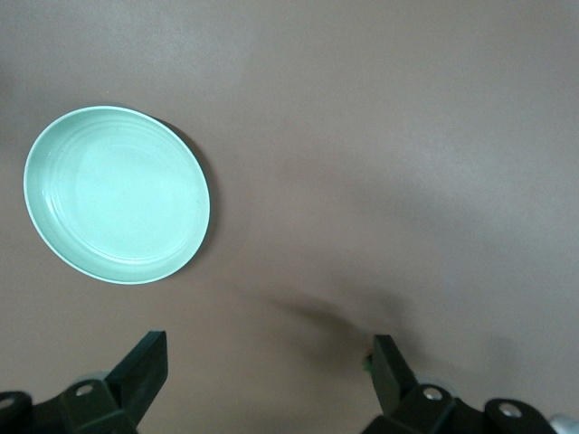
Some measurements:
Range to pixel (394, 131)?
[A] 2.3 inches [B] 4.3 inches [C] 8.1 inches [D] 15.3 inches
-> D
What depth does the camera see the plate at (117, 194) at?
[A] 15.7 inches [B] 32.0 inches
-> A
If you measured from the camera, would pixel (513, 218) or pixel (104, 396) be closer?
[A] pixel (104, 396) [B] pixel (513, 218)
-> A
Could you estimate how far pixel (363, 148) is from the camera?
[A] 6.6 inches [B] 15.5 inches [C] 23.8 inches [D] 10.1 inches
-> B
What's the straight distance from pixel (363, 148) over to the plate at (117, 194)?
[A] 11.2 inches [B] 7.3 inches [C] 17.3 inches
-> A
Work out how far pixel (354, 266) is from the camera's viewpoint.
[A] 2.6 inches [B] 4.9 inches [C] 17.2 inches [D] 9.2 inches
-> C
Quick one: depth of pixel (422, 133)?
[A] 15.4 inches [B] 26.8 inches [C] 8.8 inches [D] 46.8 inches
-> A
